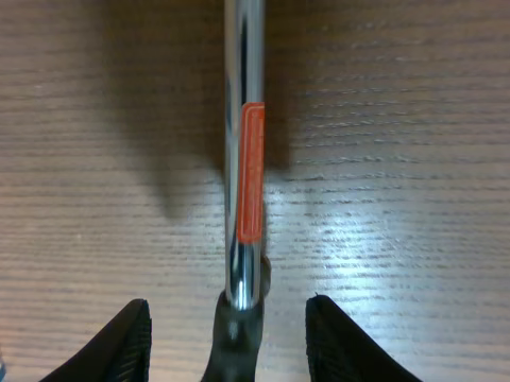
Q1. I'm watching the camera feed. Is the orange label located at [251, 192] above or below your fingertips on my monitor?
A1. In the shot, the orange label located at [251, 192] is above the fingertips.

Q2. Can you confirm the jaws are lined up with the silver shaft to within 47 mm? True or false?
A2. False

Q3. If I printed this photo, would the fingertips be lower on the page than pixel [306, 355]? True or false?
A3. False.

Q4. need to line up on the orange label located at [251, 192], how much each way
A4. Needs 4 mm to the right and 35 mm up to point at the orange label located at [251, 192].

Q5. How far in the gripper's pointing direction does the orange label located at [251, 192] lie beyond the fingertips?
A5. 6 mm.

